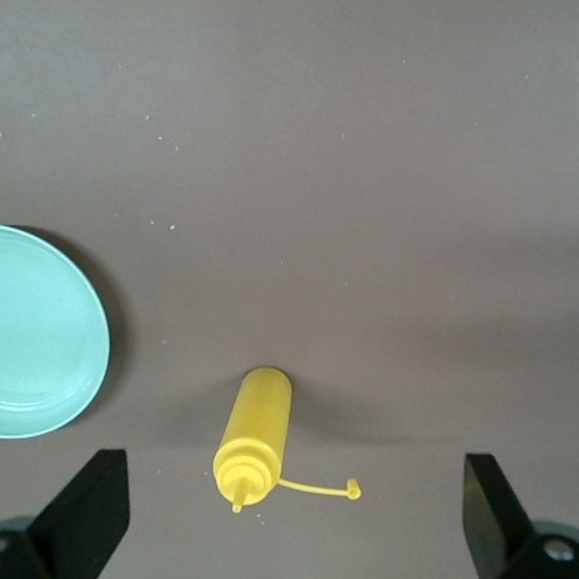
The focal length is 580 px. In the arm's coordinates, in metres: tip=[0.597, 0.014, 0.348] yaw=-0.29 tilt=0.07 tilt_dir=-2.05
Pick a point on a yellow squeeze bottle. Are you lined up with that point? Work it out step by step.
Yellow squeeze bottle: at (249, 458)
Spot straight below the gripper: (328, 253)
Gap right in the image ≈ -0.049 m
Gap up in the image ≈ -0.106 m
Image right, in the arm's axes = (cos(yaw), sin(yaw)) = (cos(-0.29), sin(-0.29)) = (0.958, -0.286)
Image up, in the arm's axes = (-sin(yaw), cos(yaw)) = (0.286, 0.958)
Move = gap right * image right + gap up * image up = -0.049 * (0.958, -0.286) + (-0.106) * (0.286, 0.958) = (-0.077, -0.088) m
New position = tip + move = (0.597, 0.014) + (-0.077, -0.088) = (0.520, -0.074) m
Length of the move = sqrt((-0.077)^2 + (-0.088)^2) = 0.117 m
Lined up (within 0.02 m)? 0.117 >= 0.02, so no
